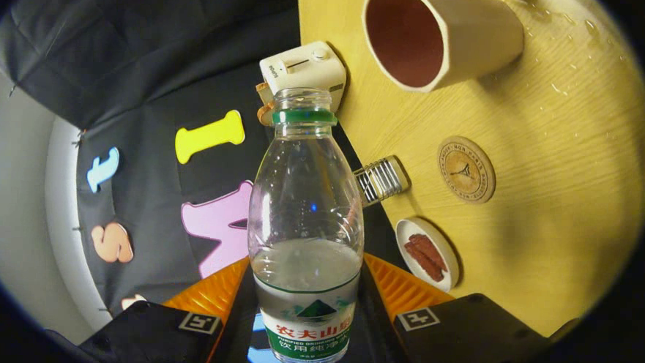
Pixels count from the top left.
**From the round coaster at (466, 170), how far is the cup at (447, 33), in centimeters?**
About 23.0 cm.

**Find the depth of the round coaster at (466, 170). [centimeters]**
Its depth is about 27.0 cm.

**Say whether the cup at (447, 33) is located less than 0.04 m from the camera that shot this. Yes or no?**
no

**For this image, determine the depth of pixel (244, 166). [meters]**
Pixel (244, 166) sits about 0.751 m away.

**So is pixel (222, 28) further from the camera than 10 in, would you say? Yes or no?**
yes

